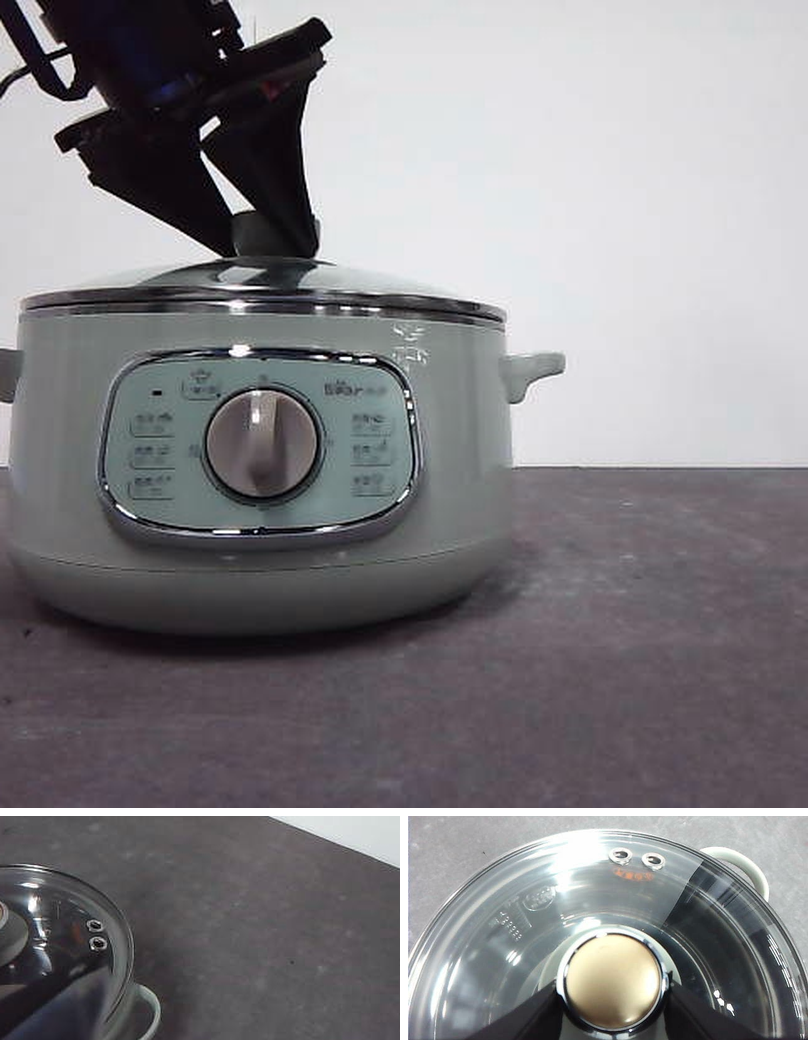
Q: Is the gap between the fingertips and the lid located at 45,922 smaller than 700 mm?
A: yep
